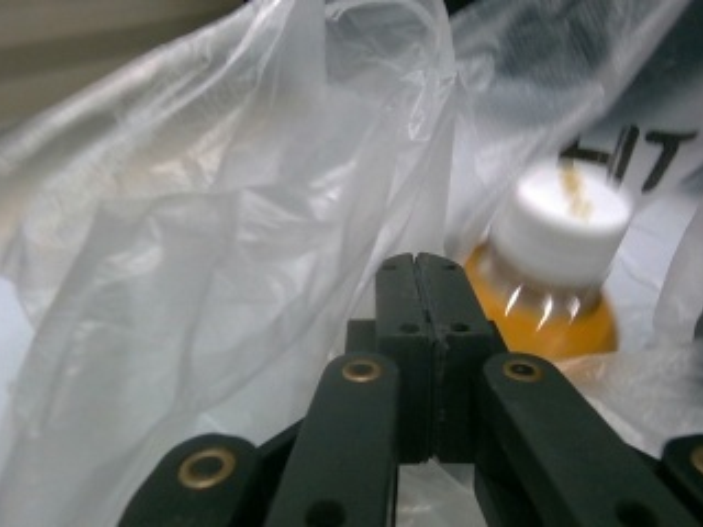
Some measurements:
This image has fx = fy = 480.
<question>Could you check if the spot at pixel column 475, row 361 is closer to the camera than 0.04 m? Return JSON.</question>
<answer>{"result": false}</answer>
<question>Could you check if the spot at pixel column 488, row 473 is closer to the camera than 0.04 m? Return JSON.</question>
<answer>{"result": false}</answer>
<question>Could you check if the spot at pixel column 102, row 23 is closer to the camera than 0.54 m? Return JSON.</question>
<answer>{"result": false}</answer>
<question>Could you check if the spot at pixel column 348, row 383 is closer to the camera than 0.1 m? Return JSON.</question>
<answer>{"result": true}</answer>
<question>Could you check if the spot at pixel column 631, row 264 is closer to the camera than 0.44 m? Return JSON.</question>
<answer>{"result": true}</answer>
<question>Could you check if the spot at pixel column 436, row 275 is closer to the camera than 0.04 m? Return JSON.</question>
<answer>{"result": false}</answer>
